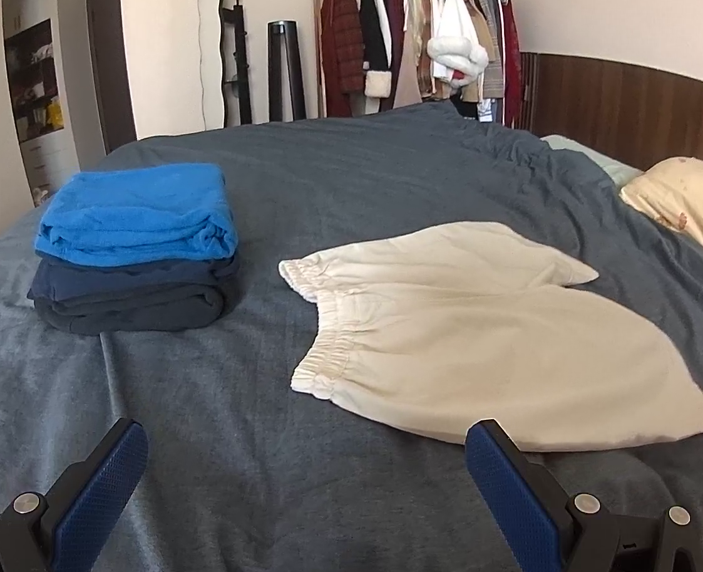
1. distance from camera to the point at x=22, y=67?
2.3 m
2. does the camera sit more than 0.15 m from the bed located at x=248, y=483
yep
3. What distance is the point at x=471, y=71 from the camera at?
1.5 m
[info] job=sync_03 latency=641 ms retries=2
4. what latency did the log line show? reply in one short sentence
the latency was 641 ms.
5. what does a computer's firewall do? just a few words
filters network traffic
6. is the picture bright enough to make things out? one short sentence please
yes, it's well lit and things are easy to make out.
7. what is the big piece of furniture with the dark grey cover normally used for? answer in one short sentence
it's normally used for sleeping or resting on.
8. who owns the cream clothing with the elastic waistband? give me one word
unknown
